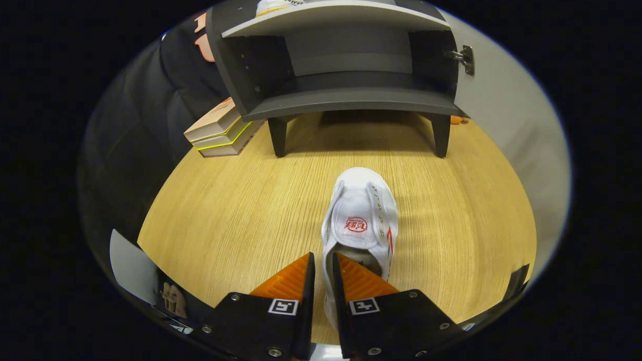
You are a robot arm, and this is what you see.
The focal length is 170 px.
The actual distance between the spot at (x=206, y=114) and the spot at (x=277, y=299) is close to 21.6 inches.
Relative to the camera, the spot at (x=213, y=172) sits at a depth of 14.3 inches.
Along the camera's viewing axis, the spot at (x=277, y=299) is 2.6 inches out.
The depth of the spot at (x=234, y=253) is 8.0 inches.
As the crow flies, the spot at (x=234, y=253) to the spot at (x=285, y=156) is 9.1 inches.
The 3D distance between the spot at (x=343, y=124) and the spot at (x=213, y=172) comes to 13.6 inches.
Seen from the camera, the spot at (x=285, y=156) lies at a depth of 13.3 inches.
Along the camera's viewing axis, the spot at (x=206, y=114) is 15.4 inches out.
